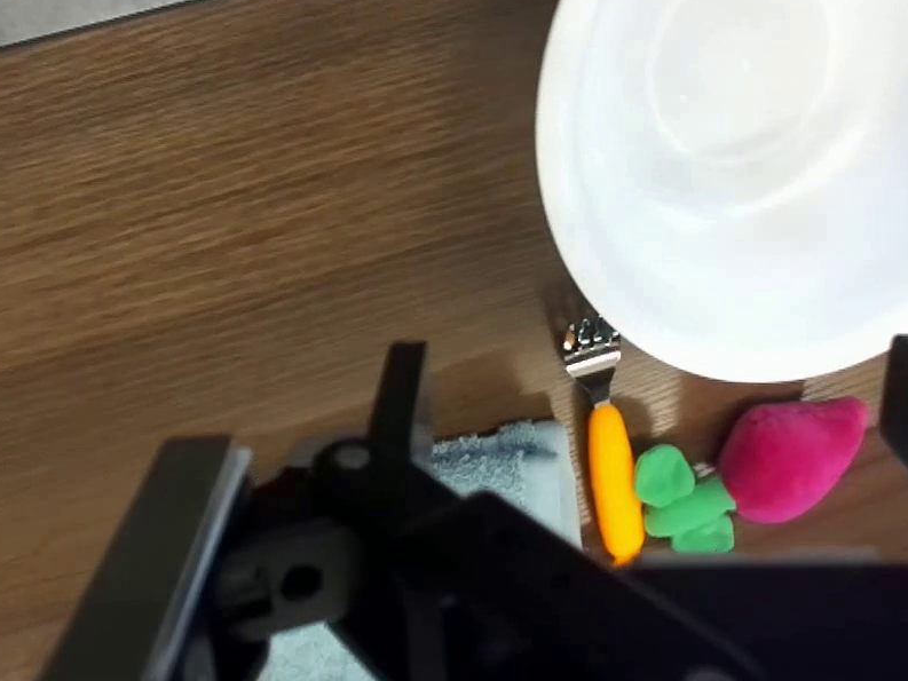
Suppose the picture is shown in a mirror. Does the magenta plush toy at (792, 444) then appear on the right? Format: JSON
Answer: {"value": "no"}
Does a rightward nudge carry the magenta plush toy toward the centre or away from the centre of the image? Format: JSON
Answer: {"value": "away from the centre"}
